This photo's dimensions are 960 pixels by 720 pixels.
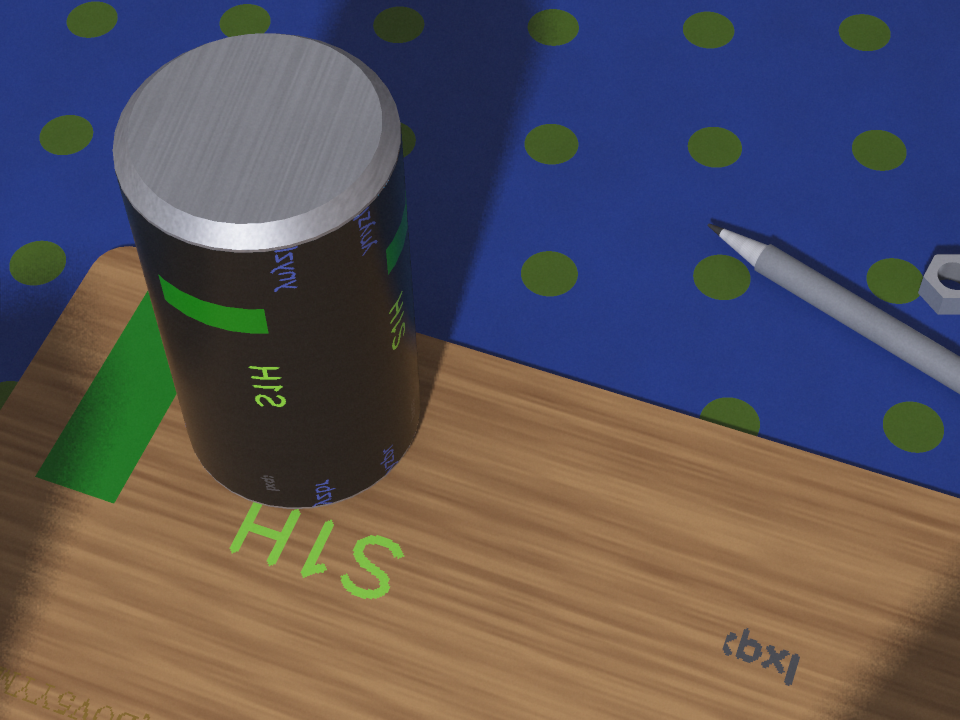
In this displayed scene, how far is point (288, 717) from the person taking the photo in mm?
449

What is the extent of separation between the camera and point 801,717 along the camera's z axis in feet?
1.469

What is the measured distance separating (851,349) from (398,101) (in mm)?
168

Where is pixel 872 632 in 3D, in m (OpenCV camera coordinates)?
(0.103, 0.071, 0.461)

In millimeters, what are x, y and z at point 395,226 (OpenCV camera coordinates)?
(-20, -31, 413)

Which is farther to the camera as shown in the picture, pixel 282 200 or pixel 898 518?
pixel 898 518

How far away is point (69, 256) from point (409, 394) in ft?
0.430

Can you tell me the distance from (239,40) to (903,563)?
22.1cm

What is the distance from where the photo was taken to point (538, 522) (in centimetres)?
48.1

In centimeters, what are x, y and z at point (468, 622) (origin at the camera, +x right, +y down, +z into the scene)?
(-0.3, 6.9, 46.4)

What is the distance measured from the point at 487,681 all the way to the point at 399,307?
0.328 feet

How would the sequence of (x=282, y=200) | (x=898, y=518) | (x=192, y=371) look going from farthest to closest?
1. (x=898, y=518)
2. (x=192, y=371)
3. (x=282, y=200)

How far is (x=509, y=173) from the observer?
554mm

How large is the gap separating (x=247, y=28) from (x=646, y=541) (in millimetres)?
233

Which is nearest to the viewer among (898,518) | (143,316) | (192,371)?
(192,371)

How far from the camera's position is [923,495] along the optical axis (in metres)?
0.484

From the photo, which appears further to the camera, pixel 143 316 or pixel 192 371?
pixel 143 316

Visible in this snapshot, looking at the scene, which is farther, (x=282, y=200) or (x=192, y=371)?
(x=192, y=371)

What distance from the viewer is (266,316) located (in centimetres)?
40.6

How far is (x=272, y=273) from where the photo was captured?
393 millimetres

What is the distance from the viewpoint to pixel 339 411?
44.5cm

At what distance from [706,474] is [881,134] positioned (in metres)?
0.143

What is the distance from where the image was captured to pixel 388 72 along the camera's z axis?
0.580 meters
